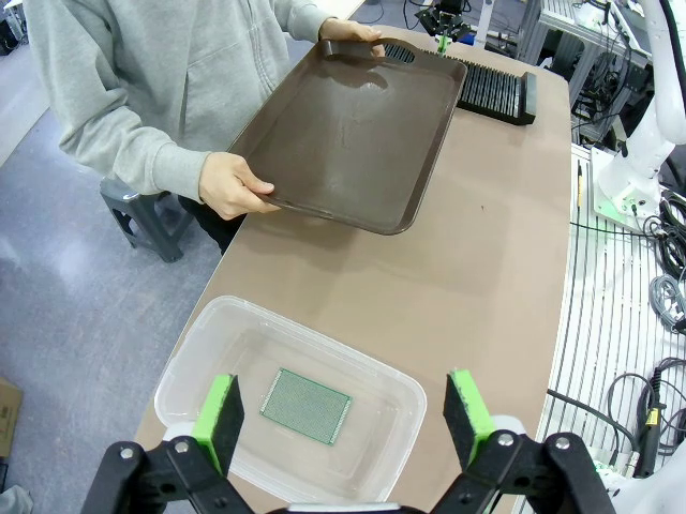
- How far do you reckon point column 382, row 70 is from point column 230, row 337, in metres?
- Roughly 0.533m
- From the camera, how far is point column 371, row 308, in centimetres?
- Roughly 61.0cm
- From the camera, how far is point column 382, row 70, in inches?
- Roughly 25.4in
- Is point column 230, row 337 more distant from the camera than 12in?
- Yes
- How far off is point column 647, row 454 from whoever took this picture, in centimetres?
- Roughly 53.9cm
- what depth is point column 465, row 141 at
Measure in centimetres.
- Roughly 77.1cm
